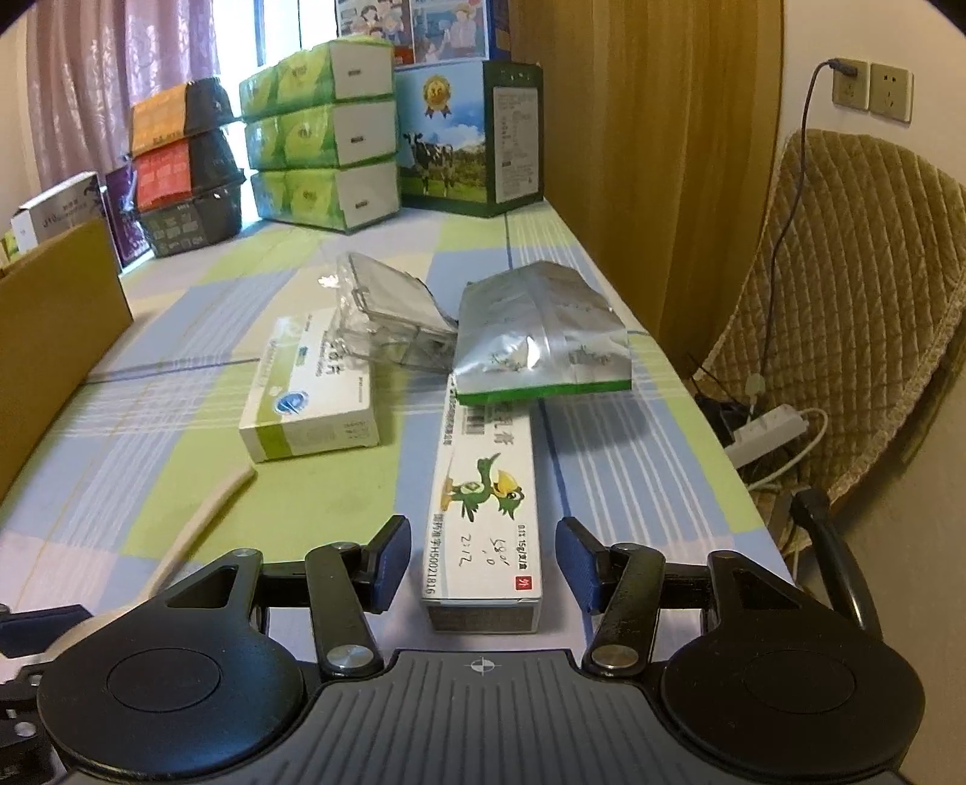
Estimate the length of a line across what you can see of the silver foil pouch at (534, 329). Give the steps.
Physical size ≈ 8.1 cm
Opposite edges: (457, 338), (621, 321)
Apparent size = √((621 - 457)² + (338 - 321)²) = 165 px
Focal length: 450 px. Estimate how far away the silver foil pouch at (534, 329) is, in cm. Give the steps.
Distance from the camera = focal length × physical size / apparent size = 450 × 8.1 / 165 = 22.1 cm
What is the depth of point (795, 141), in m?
0.483
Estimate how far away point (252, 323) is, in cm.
34.4
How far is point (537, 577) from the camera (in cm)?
13.7
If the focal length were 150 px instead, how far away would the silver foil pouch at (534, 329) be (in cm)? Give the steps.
Distance from the camera = focal length × physical size / apparent size = 150 × 8.1 / 165 = 7.4 cm
